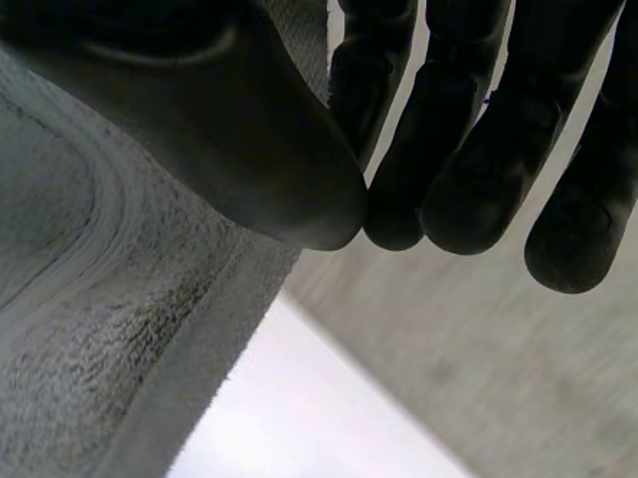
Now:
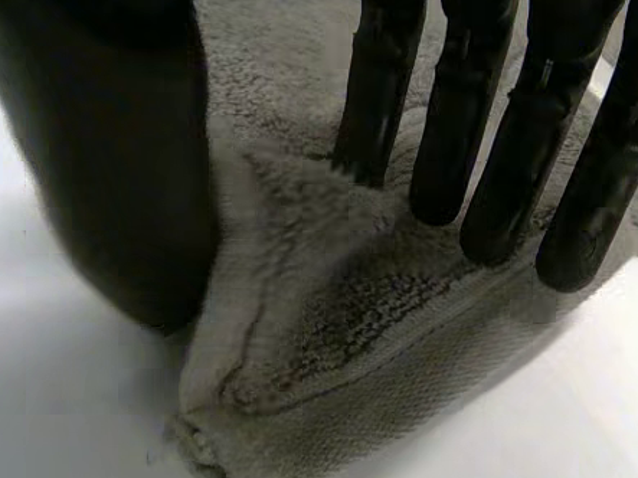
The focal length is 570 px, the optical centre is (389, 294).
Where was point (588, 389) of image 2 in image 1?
out of view
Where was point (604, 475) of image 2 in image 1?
out of view
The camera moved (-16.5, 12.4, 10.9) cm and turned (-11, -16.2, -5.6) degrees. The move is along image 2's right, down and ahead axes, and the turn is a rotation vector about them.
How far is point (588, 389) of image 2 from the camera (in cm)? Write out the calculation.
Same point in image 1: out of view, so can't triangulate
Depth by eye ≈ 17.4 cm
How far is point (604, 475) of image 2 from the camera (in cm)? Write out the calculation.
Same point in image 1: out of view, so can't triangulate
Depth by eye ≈ 15.3 cm
